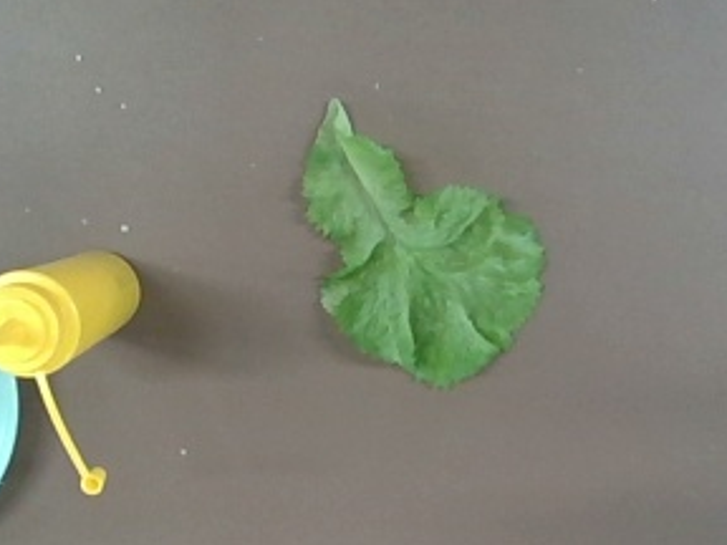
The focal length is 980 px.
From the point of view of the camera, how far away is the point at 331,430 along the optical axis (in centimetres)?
58.0

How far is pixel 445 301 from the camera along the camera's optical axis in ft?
1.854

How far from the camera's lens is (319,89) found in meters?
0.560

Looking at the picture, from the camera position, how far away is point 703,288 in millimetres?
574

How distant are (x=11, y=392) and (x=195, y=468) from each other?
0.115 m

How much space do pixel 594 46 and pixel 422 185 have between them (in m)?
0.122

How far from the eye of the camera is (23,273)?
1.405 feet

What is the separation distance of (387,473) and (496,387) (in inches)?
3.29

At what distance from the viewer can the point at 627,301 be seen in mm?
575

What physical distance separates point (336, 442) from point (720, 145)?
0.281 meters

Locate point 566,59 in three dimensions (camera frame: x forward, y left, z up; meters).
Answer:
(0.560, -0.114, 0.118)

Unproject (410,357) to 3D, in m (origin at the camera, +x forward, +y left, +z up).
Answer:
(0.559, -0.027, -0.049)

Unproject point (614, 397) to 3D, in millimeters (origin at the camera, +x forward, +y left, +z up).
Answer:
(581, -151, -75)

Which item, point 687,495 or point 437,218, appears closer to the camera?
point 437,218

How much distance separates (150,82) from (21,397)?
198 millimetres

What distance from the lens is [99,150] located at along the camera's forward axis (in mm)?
561

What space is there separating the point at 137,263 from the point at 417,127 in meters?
0.178

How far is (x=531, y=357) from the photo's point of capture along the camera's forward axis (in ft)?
1.894

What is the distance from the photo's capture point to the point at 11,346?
41.7cm
